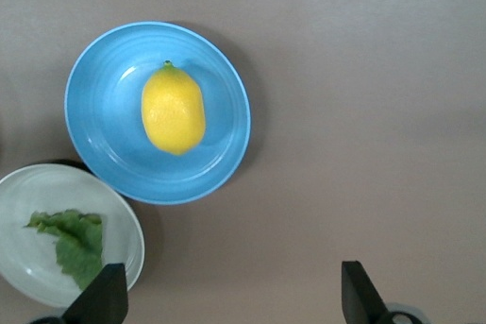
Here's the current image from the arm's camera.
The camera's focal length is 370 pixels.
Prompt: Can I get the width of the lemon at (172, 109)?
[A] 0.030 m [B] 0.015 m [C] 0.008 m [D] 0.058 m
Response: D

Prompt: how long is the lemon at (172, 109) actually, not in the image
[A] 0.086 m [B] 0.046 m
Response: A

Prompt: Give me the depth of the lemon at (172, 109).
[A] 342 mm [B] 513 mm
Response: A

